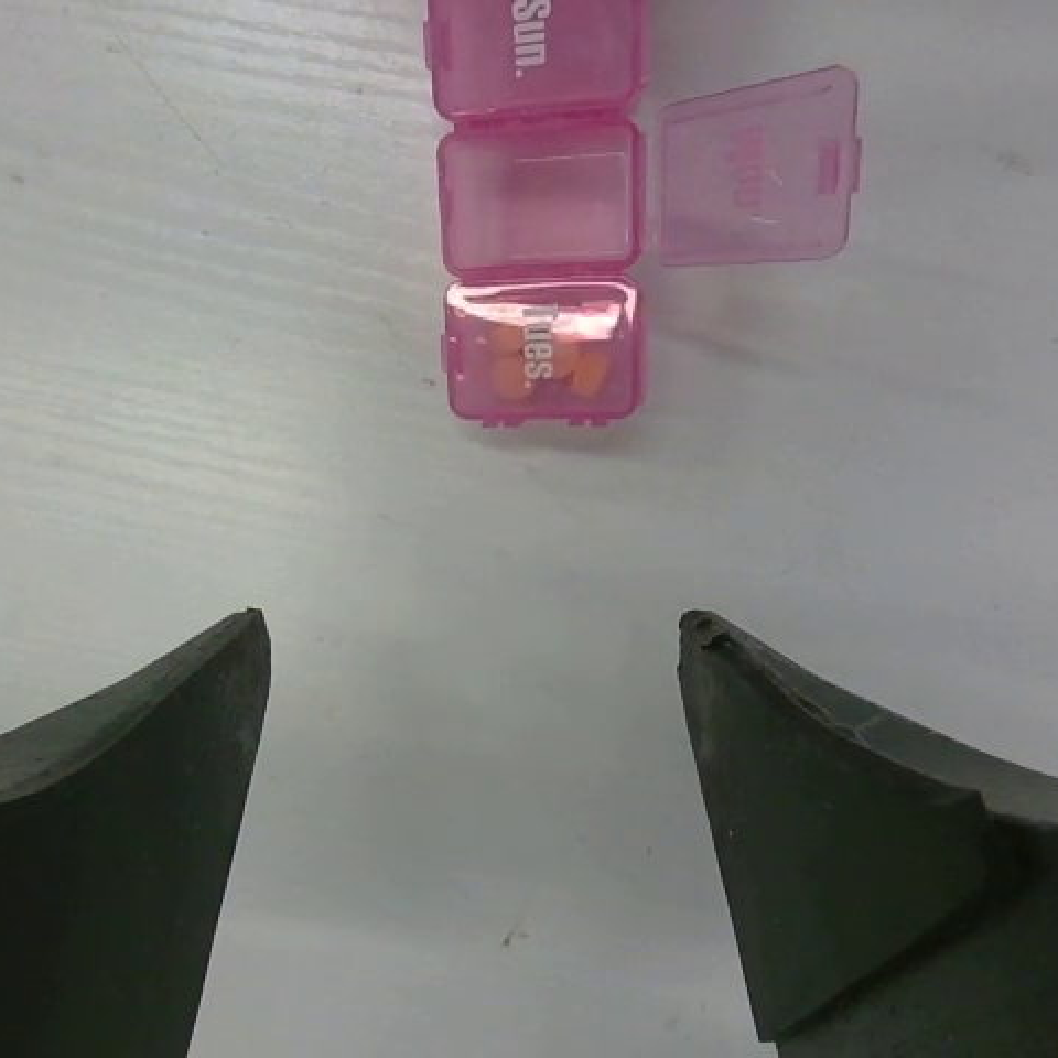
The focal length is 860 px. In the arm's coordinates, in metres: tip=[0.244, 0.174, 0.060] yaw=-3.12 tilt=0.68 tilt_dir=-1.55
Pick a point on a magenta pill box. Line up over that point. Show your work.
Magenta pill box: pixel (538, 78)
Spot straight below the gripper: (473, 556)
Gap right in the image ≈ 0.012 m
Gap up in the image ≈ 0.097 m
Image right, in the arm's axes = (cos(yaw), sin(yaw)) = (cos(-3.12), sin(-3.12)) = (-1.000, -0.022)
Image up, in the arm's axes = (-sin(yaw), cos(yaw)) = (0.022, -1.000)
Move = gap right × image right + gap up × image up = 0.012 × (-1.000, -0.022) + 0.097 × (0.022, -1.000) = (-0.010, -0.097) m
New position = tip + move = (0.244, 0.174) + (-0.010, -0.097) = (0.234, 0.077) m
Length of the move = √((-0.010)² + (-0.097)²) = 0.098 m
Lined up before the move (within 0.02 m)? 0.098 ≥ 0.02, so no
